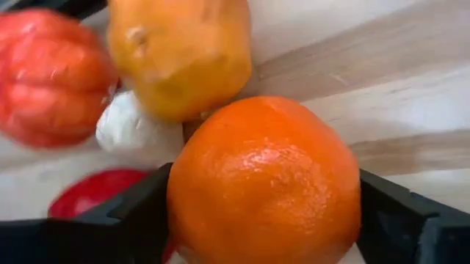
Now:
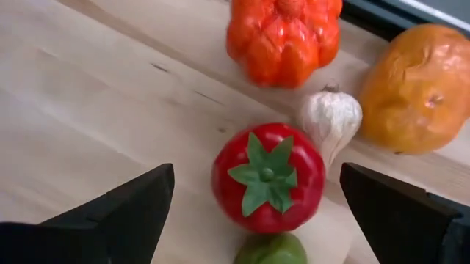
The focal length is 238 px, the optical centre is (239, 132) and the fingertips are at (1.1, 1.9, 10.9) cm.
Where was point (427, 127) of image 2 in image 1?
[162, 78]
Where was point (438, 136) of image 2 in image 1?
[182, 75]
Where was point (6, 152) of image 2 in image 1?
out of view
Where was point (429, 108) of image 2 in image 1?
[143, 57]
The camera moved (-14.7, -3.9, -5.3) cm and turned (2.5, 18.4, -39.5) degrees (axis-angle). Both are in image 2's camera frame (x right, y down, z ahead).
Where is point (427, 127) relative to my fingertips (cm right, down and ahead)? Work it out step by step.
Match in image 1: (162, 78)
Lens distortion: small
Corrected for the turn = (162, 78) rotated by (-2.5, -18.4, 39.5) degrees = (133, 13)
Disparity in x = 133 − 427 = -294 px
Pixels from centre = 133 − 239 = -106 px
Depth = (focal length × move right − pixels from centre × move ahead) ÷ disparity = (238 × (-14.7) − (-106) × (-5.3)) ÷ (-294) = (-3498.6 − 561.8) ÷ (-294) = -4060.4 ÷ (-294) = 13.8 cm
Right of the camera = (x − centre x) × depth ÷ focal length = (427 − 239) × 13.8 ÷ 238 = 10.9 cm
Down from the camera = (y − centre y) × depth ÷ focal length = (127 − 132) × 13.8 ÷ 238 = -0.3 cm
Offset = (right, down, depth) − fingertips = (10.9, -0.3, 13.8) − (1.1, 1.9, 10.9) = (9.8, -2.2, 2.9) cm
Is that point where the fingertips would close? no
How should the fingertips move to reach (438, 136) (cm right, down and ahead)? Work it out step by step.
Match in image 1: (182, 75)
Lens distortion: small
Corrected for the turn = (182, 75) rotated by (-2.5, -18.4, 39.5) degrees = (153, 28)
Disparity in x = 153 − 438 = -285 px
Pixels from centre = 153 − 239 = -86 px
Depth = (focal length × move right − pixels from centre × move ahead) ÷ disparity = (238 × (-14.7) − (-86) × (-5.3)) ÷ (-285) = (-3498.6 − 455.8) ÷ (-285) = -3954.4 ÷ (-285) = 13.9 cm
Right of the camera = (x − centre x) × depth ÷ focal length = (438 − 239) × 13.9 ÷ 238 = 11.6 cm
Down from the camera = (y − centre y) × depth ÷ focal length = (136 − 132) × 13.9 ÷ 238 = 0.2 cm
Offset = (right, down, depth) − fingertips = (11.6, 0.2, 13.9) − (1.1, 1.9, 10.9) = (10.5, -1.7, 3.0) cm
Is that point where the fingertips would close? no
